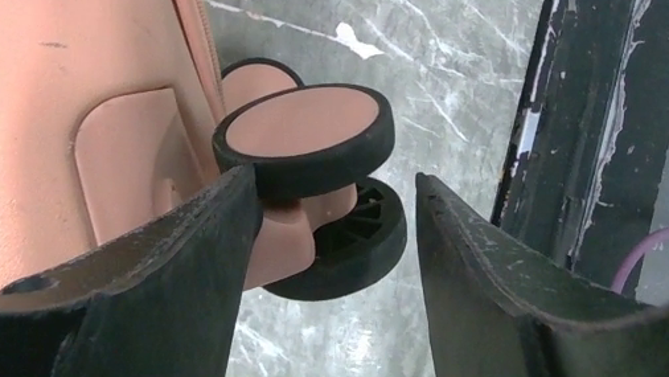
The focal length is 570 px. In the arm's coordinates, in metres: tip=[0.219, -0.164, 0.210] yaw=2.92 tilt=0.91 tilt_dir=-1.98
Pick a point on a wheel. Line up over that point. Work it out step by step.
Wheel: at (361, 242)
Where the gripper would land: (329, 179)
Gap right in the picture ≈ 0.014 m
Gap up in the picture ≈ -0.021 m
Picture right, in the arm's axes = (cos(yaw), sin(yaw)) = (cos(2.92), sin(2.92)) = (-0.976, 0.220)
Picture up, in the arm's axes = (-sin(yaw), cos(yaw)) = (-0.220, -0.976)
Move = gap right × picture right + gap up × picture up = 0.014 × (-0.976, 0.220) + (-0.021) × (-0.220, -0.976) = (-0.009, 0.024) m
Target = tip + move = (0.219, -0.164) + (-0.009, 0.024) = (0.210, -0.140) m
Length of the move = √((-0.009)² + 0.024²) = 0.026 m
Already lined up (within 0.02 m)? 0.026 ≥ 0.02, so no
